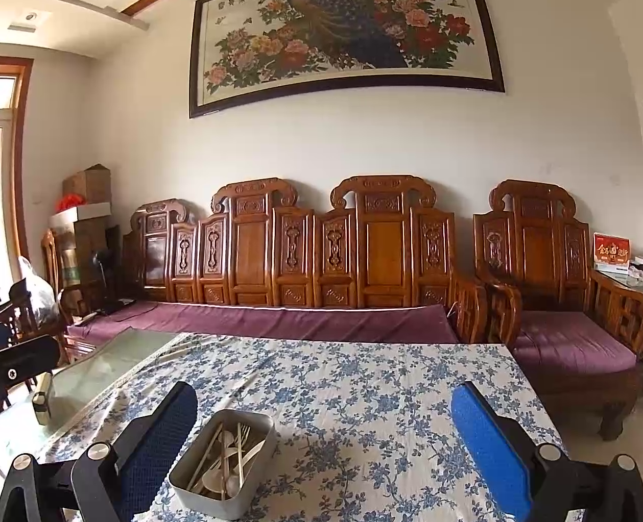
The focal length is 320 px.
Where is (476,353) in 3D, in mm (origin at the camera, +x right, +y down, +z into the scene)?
(434, 248, 775)

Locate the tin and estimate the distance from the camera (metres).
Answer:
(222, 462), 0.413 metres

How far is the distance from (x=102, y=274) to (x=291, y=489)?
6.050 ft

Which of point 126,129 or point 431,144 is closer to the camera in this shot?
point 431,144

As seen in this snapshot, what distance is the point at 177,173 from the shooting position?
1811 mm

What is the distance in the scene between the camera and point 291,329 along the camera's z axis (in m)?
1.28

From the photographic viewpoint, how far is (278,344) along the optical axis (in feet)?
3.01

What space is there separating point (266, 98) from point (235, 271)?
0.99 m

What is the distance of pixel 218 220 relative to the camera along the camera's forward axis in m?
1.74

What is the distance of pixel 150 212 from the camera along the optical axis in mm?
1862

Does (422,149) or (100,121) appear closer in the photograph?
(422,149)

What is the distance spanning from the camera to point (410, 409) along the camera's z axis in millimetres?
572

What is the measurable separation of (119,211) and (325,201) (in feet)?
5.08

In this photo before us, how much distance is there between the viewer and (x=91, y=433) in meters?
0.47

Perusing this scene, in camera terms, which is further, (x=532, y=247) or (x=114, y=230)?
(x=114, y=230)

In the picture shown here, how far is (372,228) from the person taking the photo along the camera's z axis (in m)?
1.53

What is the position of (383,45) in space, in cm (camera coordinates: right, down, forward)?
(32.6, -118.1, 138.5)

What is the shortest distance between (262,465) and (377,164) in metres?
1.44
